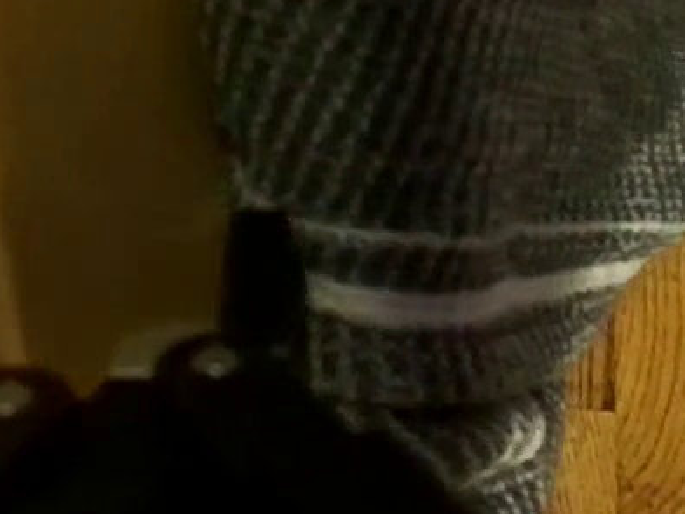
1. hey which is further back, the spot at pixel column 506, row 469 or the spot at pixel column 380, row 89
The spot at pixel column 506, row 469
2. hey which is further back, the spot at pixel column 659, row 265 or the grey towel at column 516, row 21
The spot at pixel column 659, row 265
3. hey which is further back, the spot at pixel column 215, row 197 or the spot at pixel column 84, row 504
The spot at pixel column 215, row 197
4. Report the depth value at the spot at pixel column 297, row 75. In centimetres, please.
17.0 centimetres
